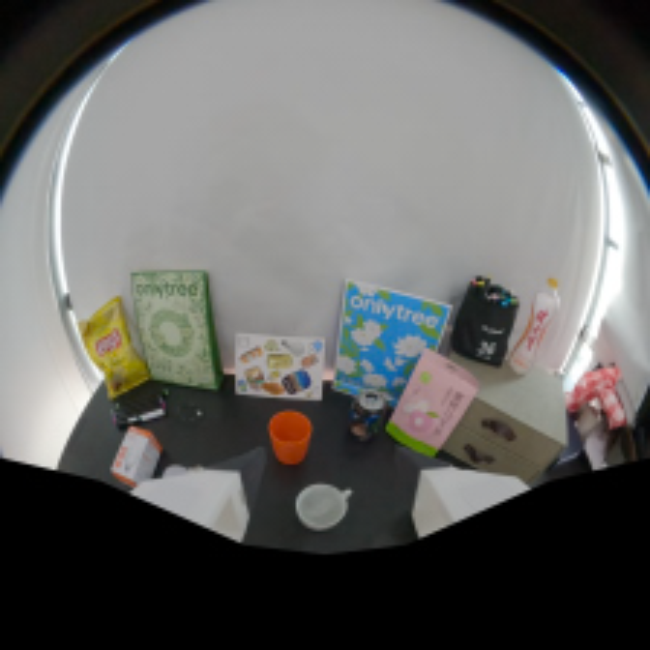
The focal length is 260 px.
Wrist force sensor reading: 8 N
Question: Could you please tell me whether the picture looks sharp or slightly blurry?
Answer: Slightly blurry

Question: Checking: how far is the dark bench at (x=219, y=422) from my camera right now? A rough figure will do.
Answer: 50 centimetres

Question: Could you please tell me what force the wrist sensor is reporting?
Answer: The wrist force sensor is reporting 8 N.

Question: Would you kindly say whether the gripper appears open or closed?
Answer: Open

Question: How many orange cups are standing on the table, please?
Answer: Just one

